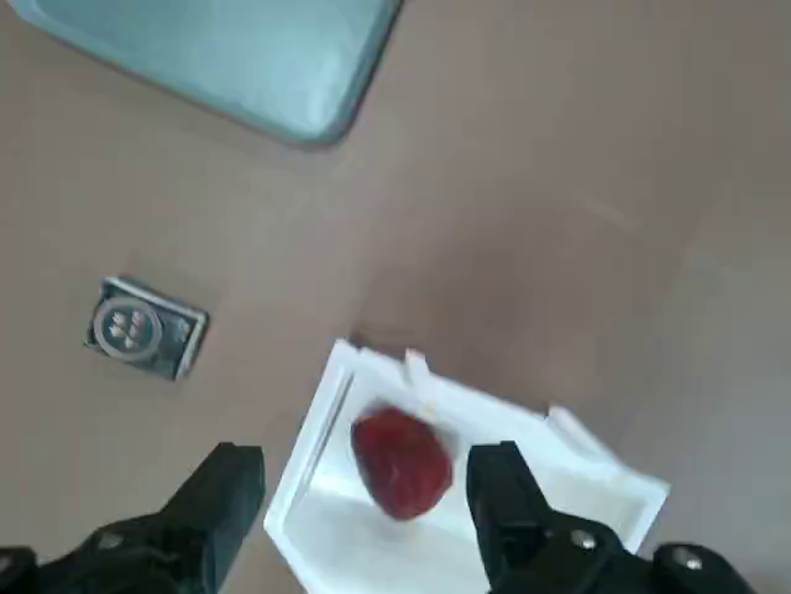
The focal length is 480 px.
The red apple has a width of 6.3 centimetres.
